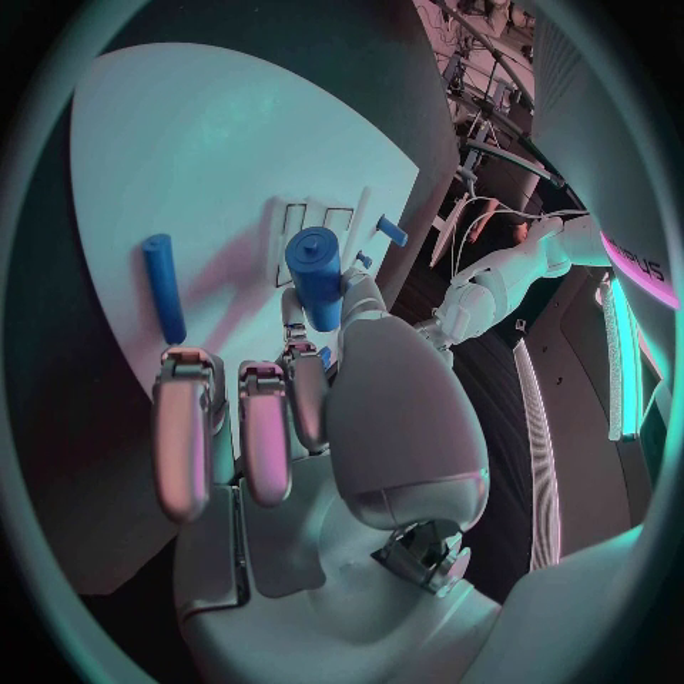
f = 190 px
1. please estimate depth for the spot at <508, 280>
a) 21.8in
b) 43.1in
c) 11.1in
c
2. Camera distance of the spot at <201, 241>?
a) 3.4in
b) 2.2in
a
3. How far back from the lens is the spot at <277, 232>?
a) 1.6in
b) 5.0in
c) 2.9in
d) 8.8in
b
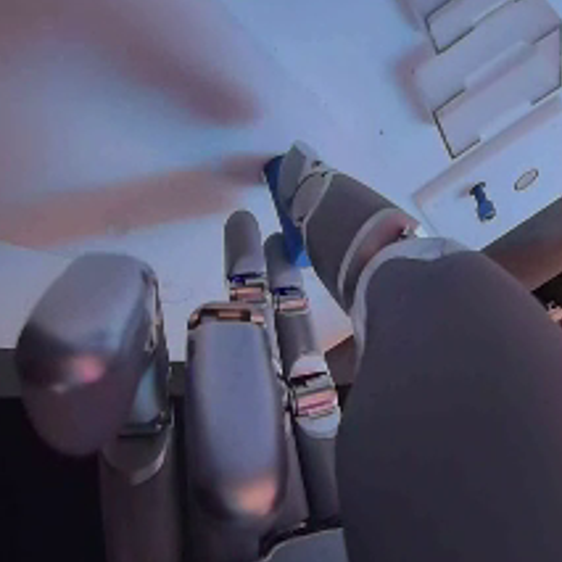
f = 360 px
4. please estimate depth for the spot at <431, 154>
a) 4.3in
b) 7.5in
b
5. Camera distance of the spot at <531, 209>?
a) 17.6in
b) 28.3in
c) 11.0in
c
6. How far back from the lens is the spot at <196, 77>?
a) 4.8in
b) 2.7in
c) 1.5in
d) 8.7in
a
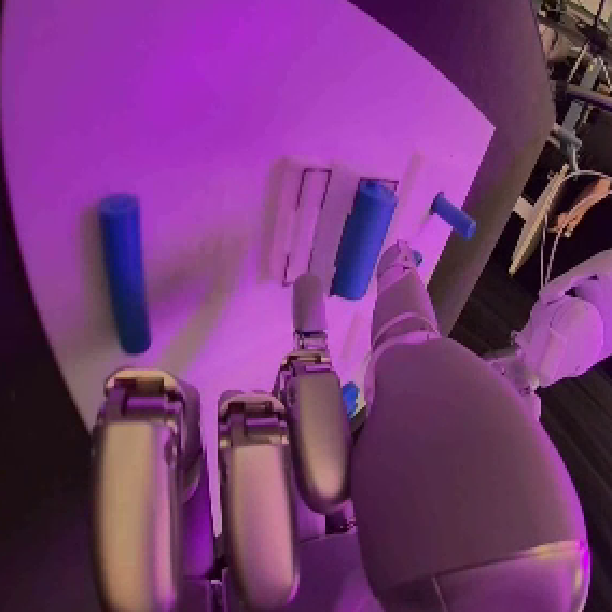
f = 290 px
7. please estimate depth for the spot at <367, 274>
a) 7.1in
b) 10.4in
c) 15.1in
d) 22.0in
a
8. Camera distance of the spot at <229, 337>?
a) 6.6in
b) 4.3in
a
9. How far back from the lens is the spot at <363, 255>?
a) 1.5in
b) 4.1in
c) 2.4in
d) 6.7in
d
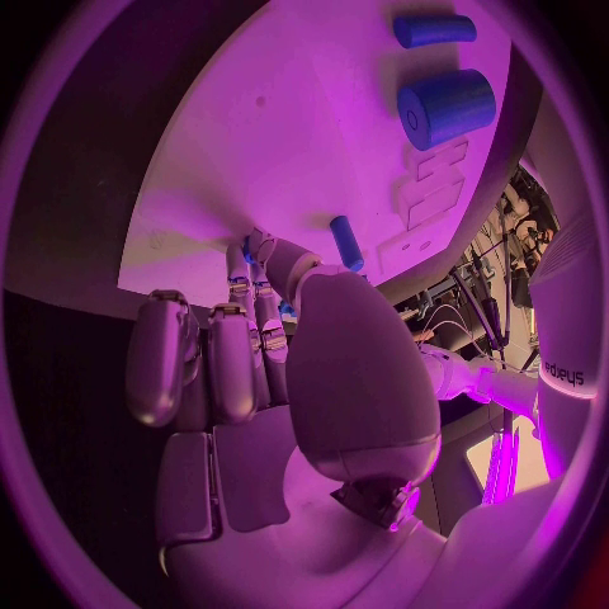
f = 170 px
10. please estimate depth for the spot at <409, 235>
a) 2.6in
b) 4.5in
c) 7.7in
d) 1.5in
c
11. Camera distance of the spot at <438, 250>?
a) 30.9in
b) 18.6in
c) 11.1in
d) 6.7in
c
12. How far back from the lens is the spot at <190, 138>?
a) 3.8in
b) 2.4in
b
